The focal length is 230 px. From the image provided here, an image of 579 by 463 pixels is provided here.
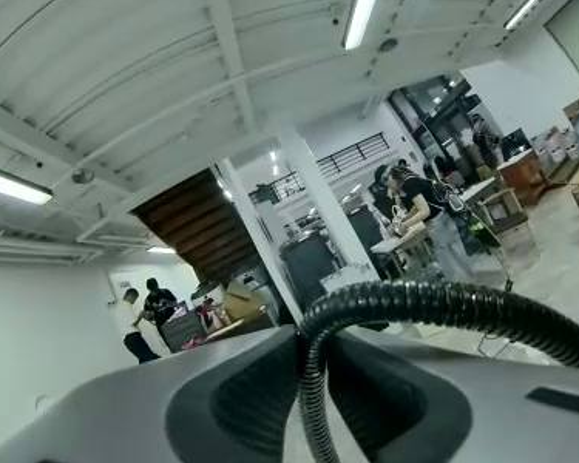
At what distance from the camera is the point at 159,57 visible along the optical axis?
1.318 metres

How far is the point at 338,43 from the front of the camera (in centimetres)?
193.6

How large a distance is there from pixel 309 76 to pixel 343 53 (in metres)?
0.458

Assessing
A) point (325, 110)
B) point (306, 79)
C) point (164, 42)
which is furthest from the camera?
point (325, 110)

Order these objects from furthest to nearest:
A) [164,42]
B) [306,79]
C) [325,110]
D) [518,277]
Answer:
1. [325,110]
2. [306,79]
3. [518,277]
4. [164,42]

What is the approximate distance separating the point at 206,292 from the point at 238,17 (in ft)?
10.344

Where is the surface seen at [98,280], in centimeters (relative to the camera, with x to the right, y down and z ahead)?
(-301.9, 79.5, 311.4)

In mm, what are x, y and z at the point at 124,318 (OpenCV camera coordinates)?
(-2071, 1107, 2533)

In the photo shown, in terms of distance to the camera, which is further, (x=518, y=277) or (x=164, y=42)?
(x=518, y=277)

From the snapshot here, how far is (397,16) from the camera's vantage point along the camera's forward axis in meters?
1.744

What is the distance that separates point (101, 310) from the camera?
2.902 metres

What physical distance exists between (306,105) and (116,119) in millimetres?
2096

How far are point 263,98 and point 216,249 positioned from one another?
8.493 ft

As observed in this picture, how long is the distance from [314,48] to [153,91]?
1.539m

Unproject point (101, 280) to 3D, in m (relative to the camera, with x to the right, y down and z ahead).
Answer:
(-3.012, 0.806, 3.178)

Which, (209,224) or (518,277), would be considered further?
(209,224)

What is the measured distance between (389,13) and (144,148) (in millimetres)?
2909

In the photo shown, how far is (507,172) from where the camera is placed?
265.7 centimetres

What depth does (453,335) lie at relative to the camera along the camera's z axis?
1.494 m

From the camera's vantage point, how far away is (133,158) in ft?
7.107

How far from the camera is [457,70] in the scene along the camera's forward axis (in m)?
2.911

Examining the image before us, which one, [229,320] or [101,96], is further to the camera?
[229,320]

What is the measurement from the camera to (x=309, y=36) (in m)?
1.716
